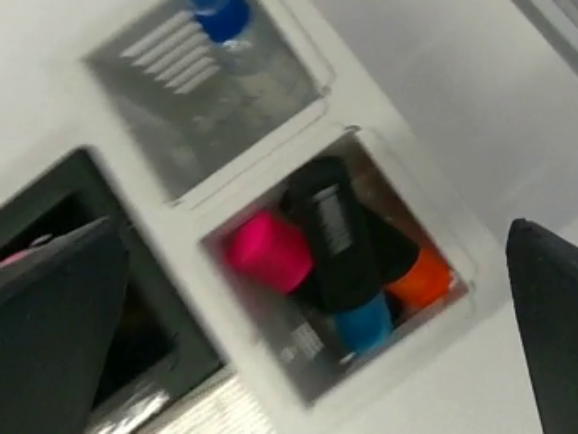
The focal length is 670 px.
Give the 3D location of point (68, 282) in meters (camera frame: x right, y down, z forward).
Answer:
(-0.039, 0.011, 0.124)

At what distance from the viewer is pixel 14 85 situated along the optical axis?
0.431 m

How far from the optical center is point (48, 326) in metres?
0.116

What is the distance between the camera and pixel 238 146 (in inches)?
14.53

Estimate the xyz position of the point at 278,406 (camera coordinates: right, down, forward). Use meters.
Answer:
(-0.003, 0.067, 0.248)

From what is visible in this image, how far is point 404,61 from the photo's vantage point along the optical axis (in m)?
0.377

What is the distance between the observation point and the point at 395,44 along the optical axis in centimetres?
37.9

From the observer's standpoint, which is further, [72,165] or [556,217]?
[556,217]

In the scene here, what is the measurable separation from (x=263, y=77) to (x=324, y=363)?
4.98 inches

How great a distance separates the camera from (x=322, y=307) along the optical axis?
300 mm

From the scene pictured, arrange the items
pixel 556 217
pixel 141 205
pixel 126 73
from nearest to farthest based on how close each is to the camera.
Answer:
pixel 141 205
pixel 126 73
pixel 556 217

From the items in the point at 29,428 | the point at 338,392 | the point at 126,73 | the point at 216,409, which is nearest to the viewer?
the point at 29,428

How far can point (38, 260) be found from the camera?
0.391 feet

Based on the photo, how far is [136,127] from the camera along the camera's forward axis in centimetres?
28.3

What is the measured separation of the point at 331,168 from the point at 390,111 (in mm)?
31

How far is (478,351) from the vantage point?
358 mm

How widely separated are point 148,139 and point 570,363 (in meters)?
0.216

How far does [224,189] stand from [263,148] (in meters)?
0.022

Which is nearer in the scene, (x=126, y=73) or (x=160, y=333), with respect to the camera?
(x=160, y=333)

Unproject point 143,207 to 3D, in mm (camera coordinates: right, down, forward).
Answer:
(-56, -4, 264)

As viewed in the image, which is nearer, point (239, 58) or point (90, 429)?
point (90, 429)

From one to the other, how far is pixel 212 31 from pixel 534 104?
19.2 centimetres

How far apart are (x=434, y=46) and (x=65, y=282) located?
0.989 feet
